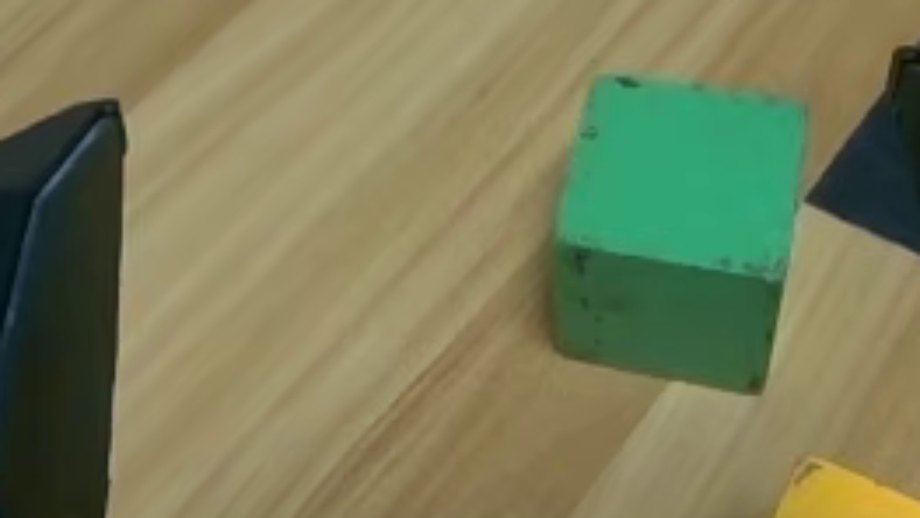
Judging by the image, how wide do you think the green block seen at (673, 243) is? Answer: 3.8 centimeters.
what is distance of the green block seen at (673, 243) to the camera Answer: 23.2 centimeters.
